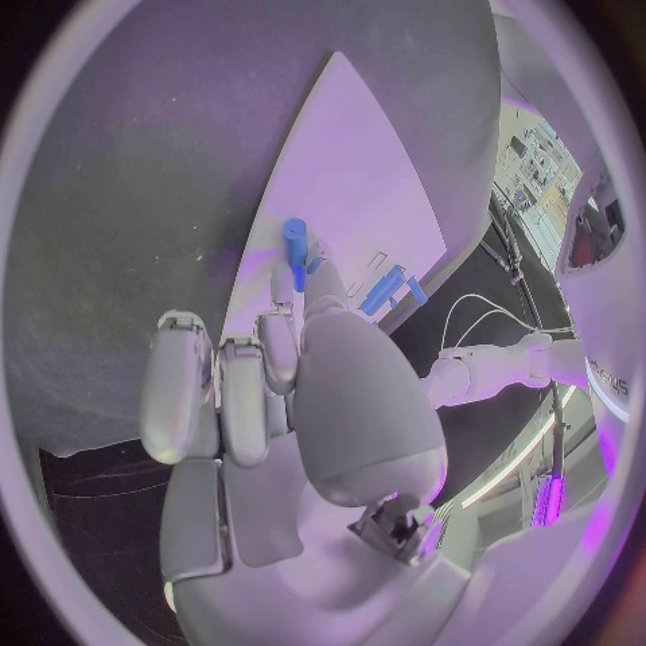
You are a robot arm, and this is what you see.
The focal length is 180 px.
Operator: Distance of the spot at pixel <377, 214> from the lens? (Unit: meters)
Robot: roughly 0.138 meters
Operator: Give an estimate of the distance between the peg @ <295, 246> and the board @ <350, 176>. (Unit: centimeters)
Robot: roughly 5.0 centimeters
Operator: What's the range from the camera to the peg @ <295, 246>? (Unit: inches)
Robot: roughly 4.2 inches
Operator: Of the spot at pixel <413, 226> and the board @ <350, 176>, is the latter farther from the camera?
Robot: no
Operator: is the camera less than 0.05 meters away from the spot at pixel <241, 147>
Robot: no
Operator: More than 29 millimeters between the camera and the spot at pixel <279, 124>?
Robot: yes
